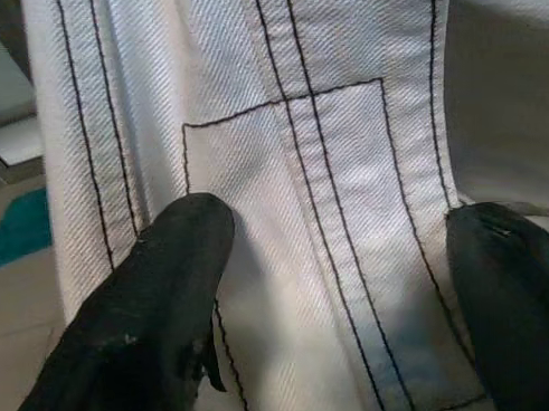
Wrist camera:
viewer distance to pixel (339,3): 86mm.
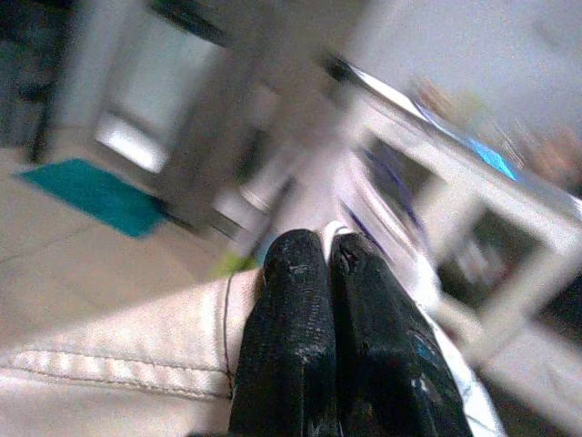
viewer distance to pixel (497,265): 1014mm.
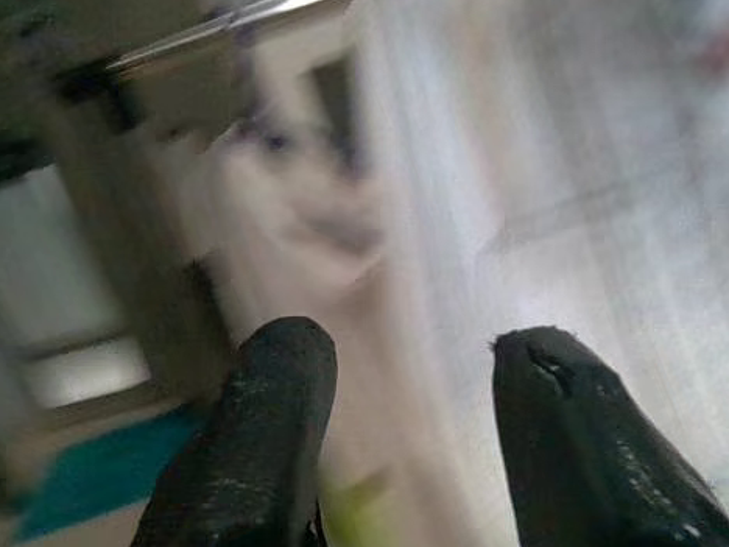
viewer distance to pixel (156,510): 61mm.
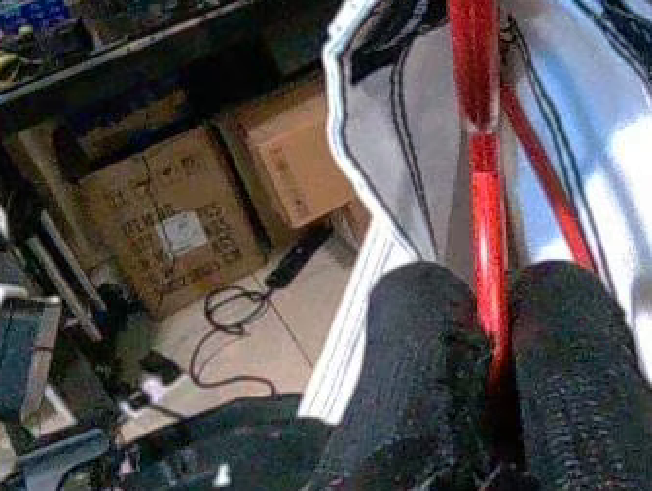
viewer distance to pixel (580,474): 60mm.
